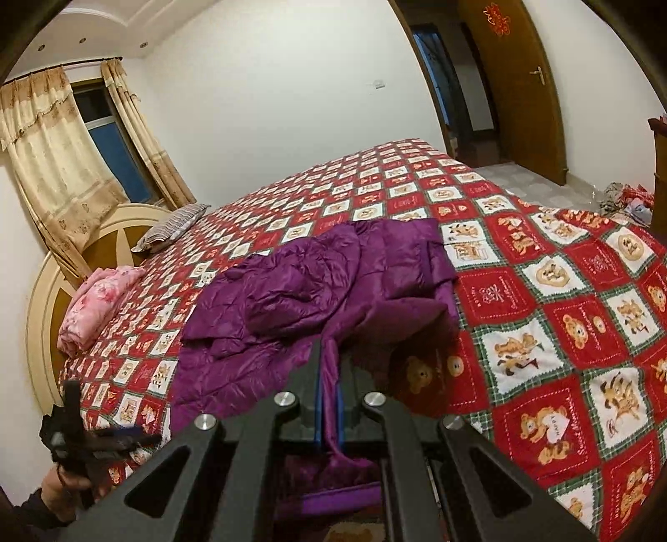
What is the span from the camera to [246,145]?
210.6 centimetres

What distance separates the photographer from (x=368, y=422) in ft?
0.241

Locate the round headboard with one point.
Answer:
(46, 299)

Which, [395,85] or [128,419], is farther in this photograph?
[395,85]

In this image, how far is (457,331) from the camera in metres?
0.249

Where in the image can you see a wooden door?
(521, 83)

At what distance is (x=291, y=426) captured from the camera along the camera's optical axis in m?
0.072

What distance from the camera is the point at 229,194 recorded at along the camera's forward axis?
2.415m

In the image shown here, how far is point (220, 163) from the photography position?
221.1 cm

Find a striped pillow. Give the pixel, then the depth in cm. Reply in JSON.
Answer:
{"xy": [175, 227], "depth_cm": 148.7}

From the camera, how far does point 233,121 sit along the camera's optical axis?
77.00 inches

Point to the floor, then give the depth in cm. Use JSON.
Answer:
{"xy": [514, 181], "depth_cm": 167.9}

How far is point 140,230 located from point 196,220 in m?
0.469

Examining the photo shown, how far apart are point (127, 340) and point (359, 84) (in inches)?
94.57

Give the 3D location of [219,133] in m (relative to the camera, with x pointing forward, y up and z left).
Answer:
(2.019, 1.472, 1.033)

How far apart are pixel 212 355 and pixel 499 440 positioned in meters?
0.376

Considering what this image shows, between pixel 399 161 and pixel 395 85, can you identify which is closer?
pixel 399 161

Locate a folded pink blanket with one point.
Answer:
(98,299)

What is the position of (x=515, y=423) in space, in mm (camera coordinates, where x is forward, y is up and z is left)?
(151, -120, -164)

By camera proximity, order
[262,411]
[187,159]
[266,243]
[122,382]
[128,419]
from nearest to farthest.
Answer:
1. [262,411]
2. [128,419]
3. [122,382]
4. [266,243]
5. [187,159]

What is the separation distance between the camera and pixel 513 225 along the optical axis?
342 mm

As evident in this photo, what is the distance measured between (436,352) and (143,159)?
2.396m

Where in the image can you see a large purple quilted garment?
(317, 283)
